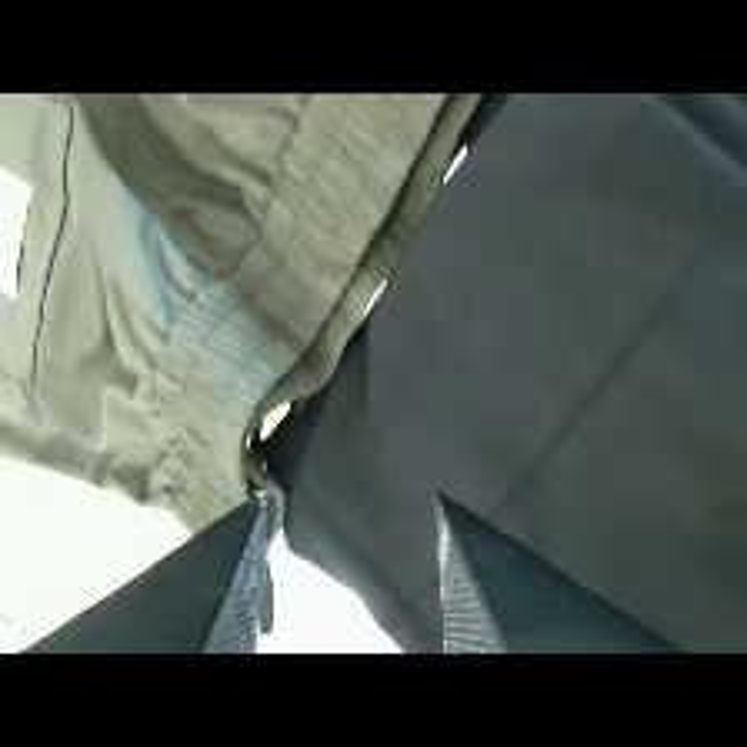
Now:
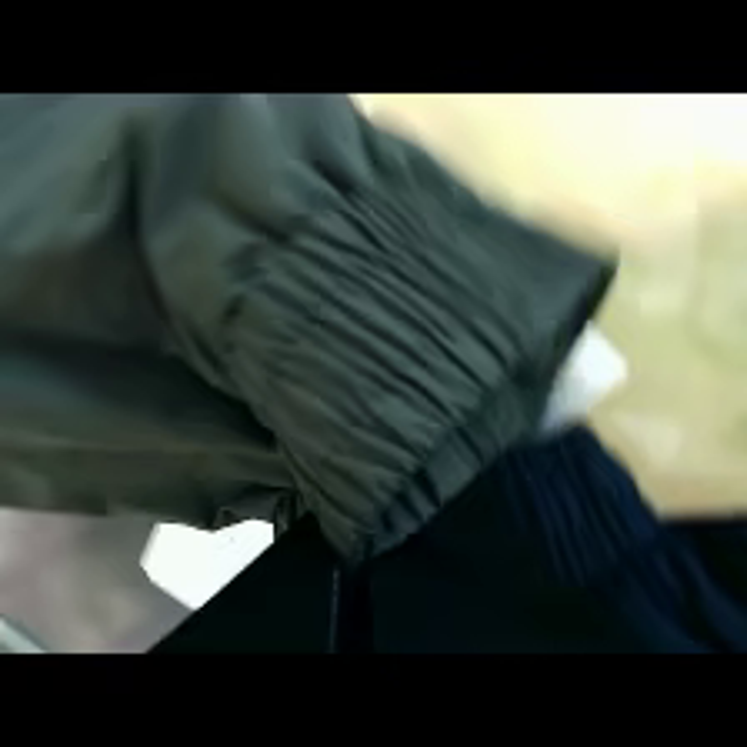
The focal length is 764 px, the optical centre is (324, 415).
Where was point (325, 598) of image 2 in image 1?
on the gripper
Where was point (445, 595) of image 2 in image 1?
on the gripper
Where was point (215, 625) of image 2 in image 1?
on the gripper
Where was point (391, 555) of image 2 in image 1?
on the gripper
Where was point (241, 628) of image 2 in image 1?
on the gripper
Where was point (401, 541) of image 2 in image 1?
on the gripper
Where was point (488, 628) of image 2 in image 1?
on the gripper
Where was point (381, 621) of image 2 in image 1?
on the gripper
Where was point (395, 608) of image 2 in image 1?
on the gripper
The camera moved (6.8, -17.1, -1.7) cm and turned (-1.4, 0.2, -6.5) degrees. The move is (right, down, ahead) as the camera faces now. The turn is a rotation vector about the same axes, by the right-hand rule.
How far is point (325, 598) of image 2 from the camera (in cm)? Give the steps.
Match in image 1: it moves with the camera, so can't triangulate
Depth by eye ≈ 11.7 cm
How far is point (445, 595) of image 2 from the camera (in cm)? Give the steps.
Match in image 1: it moves with the camera, so can't triangulate
Depth by eye ≈ 11.6 cm
